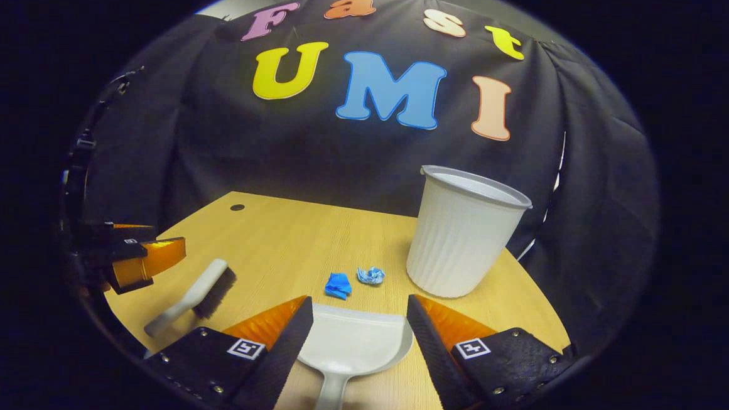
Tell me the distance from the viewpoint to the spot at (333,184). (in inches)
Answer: 25.8 inches
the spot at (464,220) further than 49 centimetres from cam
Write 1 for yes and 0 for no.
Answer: 0
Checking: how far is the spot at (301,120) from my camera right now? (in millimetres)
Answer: 555 millimetres
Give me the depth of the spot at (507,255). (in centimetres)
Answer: 52.1 centimetres
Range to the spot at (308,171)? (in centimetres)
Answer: 63.8 centimetres
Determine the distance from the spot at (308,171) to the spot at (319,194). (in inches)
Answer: 3.9 inches
